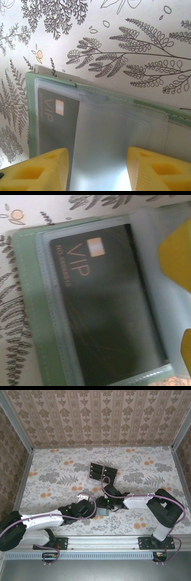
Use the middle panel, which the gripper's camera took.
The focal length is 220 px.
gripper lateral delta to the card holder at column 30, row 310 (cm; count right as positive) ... -2.5
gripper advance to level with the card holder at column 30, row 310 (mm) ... 30
